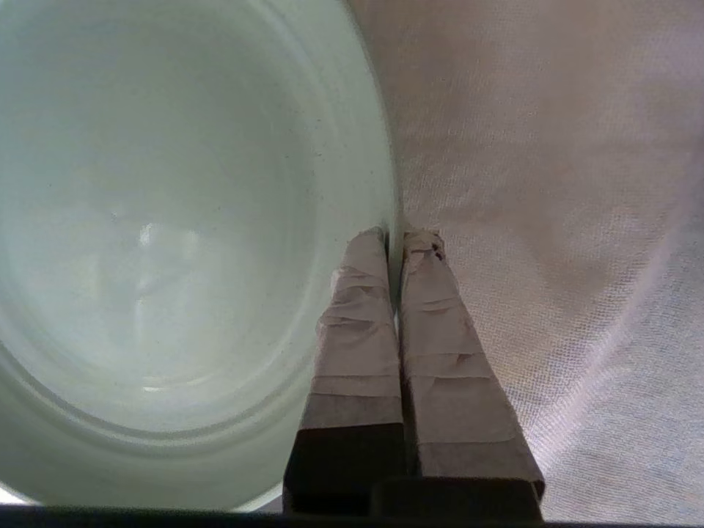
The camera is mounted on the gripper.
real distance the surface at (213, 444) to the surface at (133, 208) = 10.3 centimetres.
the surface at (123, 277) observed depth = 20.3 centimetres.
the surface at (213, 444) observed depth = 19.5 centimetres.
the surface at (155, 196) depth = 19.2 centimetres.
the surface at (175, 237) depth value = 19.6 centimetres.
